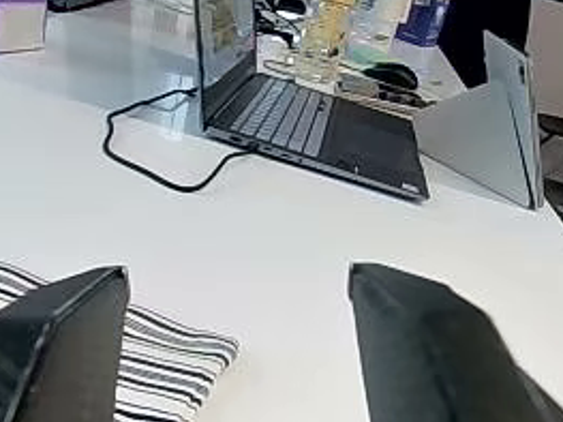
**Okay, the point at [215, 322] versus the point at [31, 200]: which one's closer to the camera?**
point at [215, 322]

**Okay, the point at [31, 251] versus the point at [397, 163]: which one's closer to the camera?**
point at [31, 251]

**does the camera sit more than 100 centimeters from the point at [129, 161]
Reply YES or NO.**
NO.

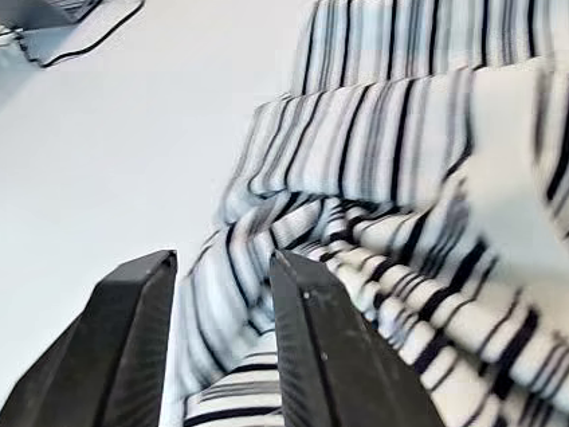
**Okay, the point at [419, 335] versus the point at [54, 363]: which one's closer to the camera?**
point at [54, 363]

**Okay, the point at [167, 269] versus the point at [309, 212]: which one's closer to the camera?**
point at [167, 269]

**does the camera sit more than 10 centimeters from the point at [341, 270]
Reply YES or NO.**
YES.

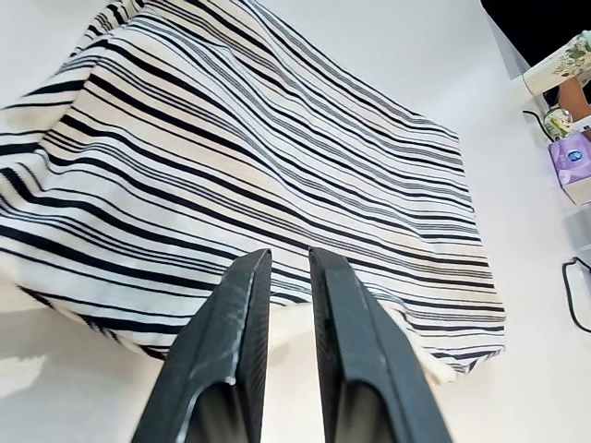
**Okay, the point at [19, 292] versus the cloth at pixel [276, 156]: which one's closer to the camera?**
point at [19, 292]

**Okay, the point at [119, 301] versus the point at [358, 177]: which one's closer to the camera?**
point at [119, 301]

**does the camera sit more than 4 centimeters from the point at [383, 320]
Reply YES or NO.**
YES.

